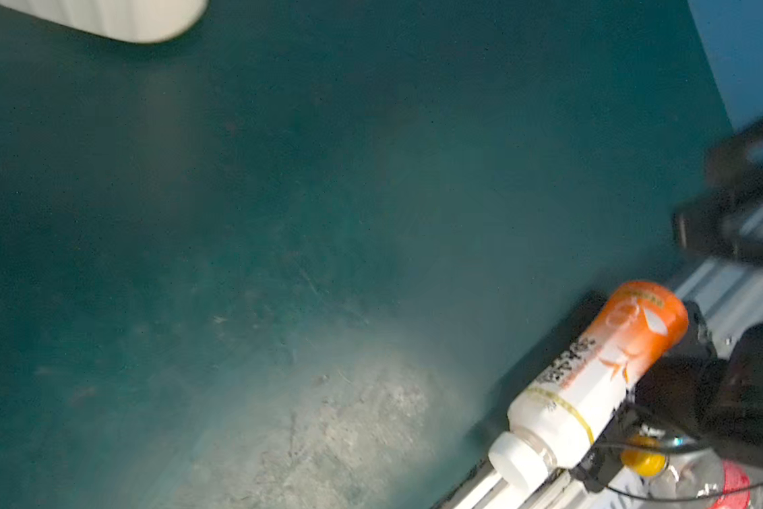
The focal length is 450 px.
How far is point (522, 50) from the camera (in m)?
0.37
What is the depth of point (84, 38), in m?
0.26
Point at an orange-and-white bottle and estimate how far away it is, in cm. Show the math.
Location: (563, 410)
Edges: (506, 479), (664, 287)
Apparent size = √((664 − 506)² + (479 − 287)²) = 249 px
True size ≈ 19.6 cm
Depth = focal length × true size ÷ apparent size = 450 × 19.6 ÷ 249 = 35.4 cm
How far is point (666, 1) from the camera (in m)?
0.44
